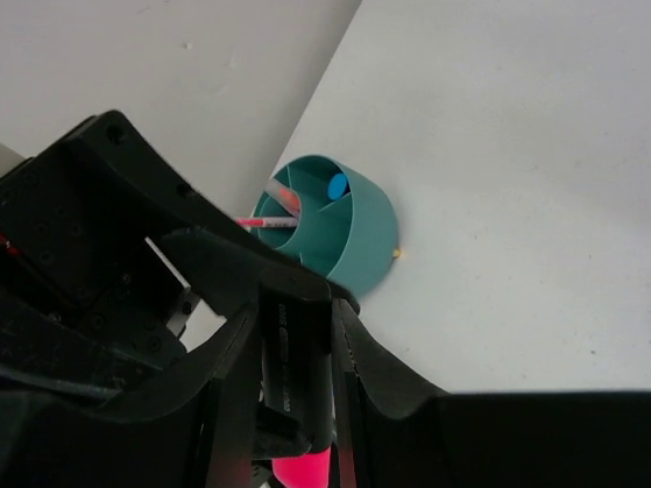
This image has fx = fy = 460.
From this vantage point, how far off is the surface at (312, 405)?
[A] 0.294 meters [B] 0.157 meters [C] 0.084 meters [D] 0.550 meters
Answer: B
The surface at (278, 101) vs the surface at (9, 248), which is nearer the lens?
[A] the surface at (278, 101) [B] the surface at (9, 248)
Answer: B
how far away is the surface at (390, 263) from the surface at (143, 113)
[A] 0.753 meters [B] 0.352 meters [C] 1.609 meters [D] 3.440 meters
Answer: B
Along the viewing direction, how far away is the surface at (332, 415)?
[A] 0.104 meters [B] 0.165 meters
Answer: B
What's the camera depth reading for the surface at (214, 261)?
[A] 0.339 meters [B] 0.180 meters [C] 0.639 meters
Answer: B
Report the point-to-point distance between the surface at (9, 248) and the surface at (312, 405).
[A] 0.203 meters [B] 0.360 meters [C] 0.114 meters [D] 0.641 meters
Answer: C
So how far away from us is the surface at (390, 263) in this picture?
[A] 0.492 meters [B] 0.949 meters
Answer: A
How far back from the lens is the surface at (143, 113)?
[A] 0.313 meters [B] 0.562 meters
Answer: B
